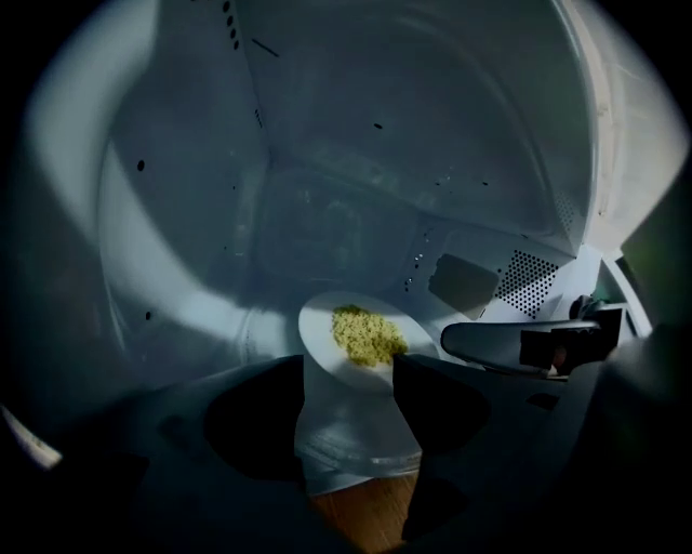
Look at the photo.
Input: How long would a straight line from the spot at pixel (x=284, y=284) to the spot at pixel (x=455, y=240) be? Answer in mm. Roughly is fine. Digits only.
Output: 270
Input: What depth does the camera see the spot at pixel (x=455, y=240) at? Answer in mm. Roughly is fine. Digits only.
Output: 223
Input: nearer the camera? the spot at pixel (x=447, y=288) or the spot at pixel (x=450, y=202)
Output: spot at pixel (x=450, y=202)
Input: I'm trying to tell which is farther from the camera, the spot at pixel (x=471, y=269) or the spot at pixel (x=391, y=243).
Output: spot at pixel (x=391, y=243)
Input: How far back from the lens is the spot at pixel (x=462, y=241)? Answer in mm. Roughly is fine. Digits only.
Output: 213
